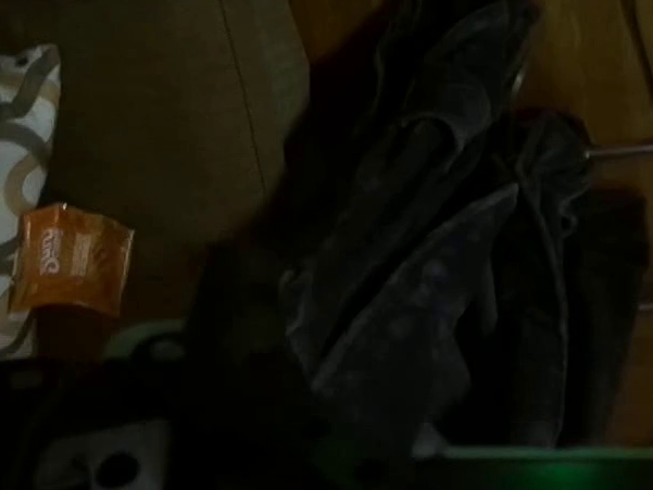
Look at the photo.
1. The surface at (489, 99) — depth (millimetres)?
1107 mm
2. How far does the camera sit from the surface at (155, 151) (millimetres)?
916 mm
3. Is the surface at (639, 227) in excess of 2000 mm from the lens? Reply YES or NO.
NO
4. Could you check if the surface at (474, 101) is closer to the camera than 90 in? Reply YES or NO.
YES
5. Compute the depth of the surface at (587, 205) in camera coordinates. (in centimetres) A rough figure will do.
126 cm
